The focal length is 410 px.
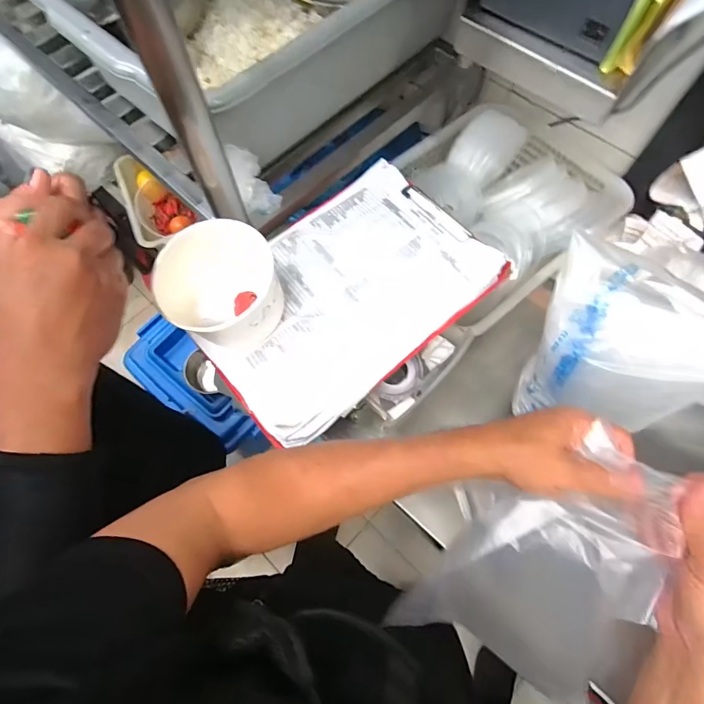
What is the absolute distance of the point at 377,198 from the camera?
1.779ft

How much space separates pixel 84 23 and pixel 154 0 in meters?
0.26

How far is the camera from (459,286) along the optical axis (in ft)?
1.59

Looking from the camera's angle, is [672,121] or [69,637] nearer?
[69,637]

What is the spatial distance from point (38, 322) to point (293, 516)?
228mm

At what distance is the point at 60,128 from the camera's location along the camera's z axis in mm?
1019

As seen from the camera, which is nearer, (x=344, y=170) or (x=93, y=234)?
(x=93, y=234)

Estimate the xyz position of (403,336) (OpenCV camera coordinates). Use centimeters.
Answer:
(5.9, -1.8, 47.1)

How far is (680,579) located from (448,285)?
0.33 m

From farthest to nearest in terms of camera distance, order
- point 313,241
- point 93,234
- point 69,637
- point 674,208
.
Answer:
point 674,208, point 313,241, point 93,234, point 69,637

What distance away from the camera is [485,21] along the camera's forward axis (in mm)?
421

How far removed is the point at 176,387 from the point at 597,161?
105.1 centimetres

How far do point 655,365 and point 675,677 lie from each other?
223 mm

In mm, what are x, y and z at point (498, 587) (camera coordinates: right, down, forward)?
(158, 255, 442)

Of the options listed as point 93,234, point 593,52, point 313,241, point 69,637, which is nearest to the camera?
point 69,637

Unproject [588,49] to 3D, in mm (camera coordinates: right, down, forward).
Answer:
(221, -283, 383)

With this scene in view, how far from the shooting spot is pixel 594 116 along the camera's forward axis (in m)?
0.40

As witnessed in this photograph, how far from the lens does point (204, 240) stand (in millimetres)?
412

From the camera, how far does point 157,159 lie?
1.828 ft

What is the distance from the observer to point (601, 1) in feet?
1.18

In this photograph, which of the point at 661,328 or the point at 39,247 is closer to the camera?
the point at 39,247

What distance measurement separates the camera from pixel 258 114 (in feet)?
1.48

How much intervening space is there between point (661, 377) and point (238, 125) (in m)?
0.48
